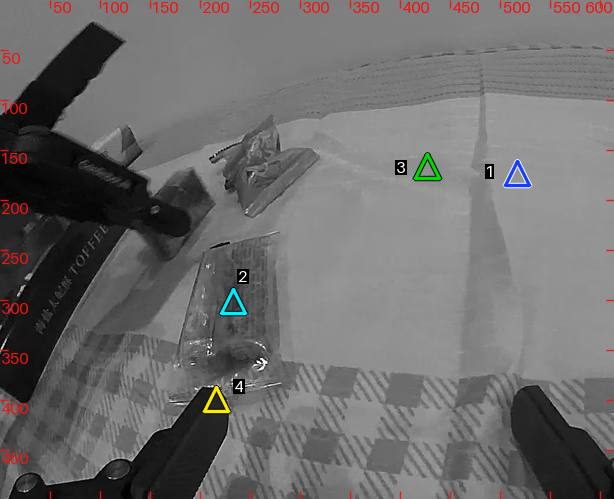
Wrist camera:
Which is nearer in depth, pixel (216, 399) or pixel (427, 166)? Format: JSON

{"result": "pixel (216, 399)"}

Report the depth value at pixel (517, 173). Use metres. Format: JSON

{"result_m": 0.178}

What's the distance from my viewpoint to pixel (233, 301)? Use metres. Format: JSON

{"result_m": 0.169}

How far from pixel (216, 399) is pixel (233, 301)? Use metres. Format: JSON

{"result_m": 0.066}

